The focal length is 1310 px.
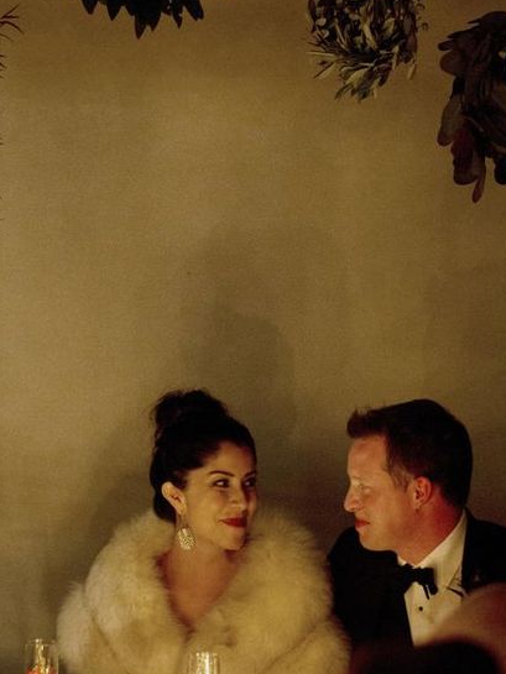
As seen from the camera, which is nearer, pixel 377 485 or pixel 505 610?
pixel 505 610

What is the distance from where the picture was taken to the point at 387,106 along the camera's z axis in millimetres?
3843

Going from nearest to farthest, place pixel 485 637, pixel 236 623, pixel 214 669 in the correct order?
pixel 485 637 → pixel 214 669 → pixel 236 623

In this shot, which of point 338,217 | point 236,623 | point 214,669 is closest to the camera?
point 214,669

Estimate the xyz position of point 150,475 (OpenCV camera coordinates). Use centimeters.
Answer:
(-28, 38, 362)

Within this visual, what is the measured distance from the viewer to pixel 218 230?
3842 millimetres

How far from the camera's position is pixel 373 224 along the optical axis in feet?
12.6

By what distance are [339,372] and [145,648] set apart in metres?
1.09

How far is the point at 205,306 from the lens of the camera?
12.7 feet

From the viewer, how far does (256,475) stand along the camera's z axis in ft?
11.9

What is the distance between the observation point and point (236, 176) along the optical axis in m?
3.84

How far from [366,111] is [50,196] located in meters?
0.96

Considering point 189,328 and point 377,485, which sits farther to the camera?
point 189,328

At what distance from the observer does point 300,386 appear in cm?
386

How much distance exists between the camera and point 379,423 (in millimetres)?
3260

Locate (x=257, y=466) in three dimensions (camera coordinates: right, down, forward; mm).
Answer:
(15, 388, 3900)

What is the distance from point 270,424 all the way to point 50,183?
0.96 m

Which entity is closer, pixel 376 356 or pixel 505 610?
pixel 505 610

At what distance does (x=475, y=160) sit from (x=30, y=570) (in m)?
1.90

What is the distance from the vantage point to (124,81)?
384cm

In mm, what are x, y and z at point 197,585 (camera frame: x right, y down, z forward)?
(-142, 634, 3327)

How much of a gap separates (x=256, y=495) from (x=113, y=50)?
1374 mm

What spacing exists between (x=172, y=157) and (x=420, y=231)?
76 centimetres
